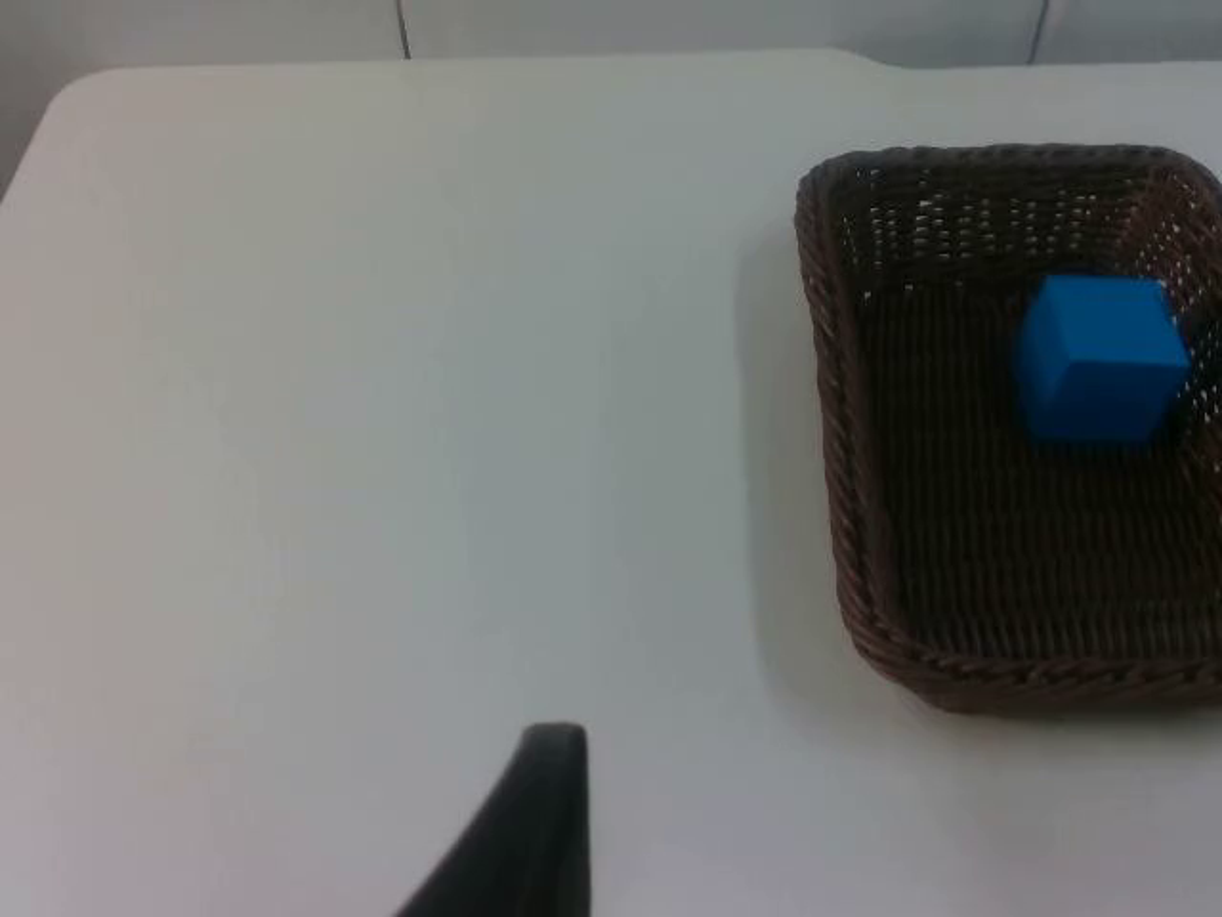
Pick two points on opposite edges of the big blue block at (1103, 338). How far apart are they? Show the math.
True size ≈ 7.0 cm
Opposite edges: (1099, 443), (1106, 277)
Size in pixels = √((1106 - 1099)² + (443 - 277)²) = 166 px
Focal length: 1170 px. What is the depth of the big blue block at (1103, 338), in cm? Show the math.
Depth = focal length · true size / size in pixels = 1170 · 7.0 / 166 = 49.3 cm
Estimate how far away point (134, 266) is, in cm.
62.1
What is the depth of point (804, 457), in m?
0.526
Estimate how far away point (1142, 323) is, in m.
0.482
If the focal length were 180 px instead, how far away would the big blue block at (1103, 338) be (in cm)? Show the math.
Depth = focal length · true size / size in pixels = 180 · 7.0 / 166 = 7.6 cm
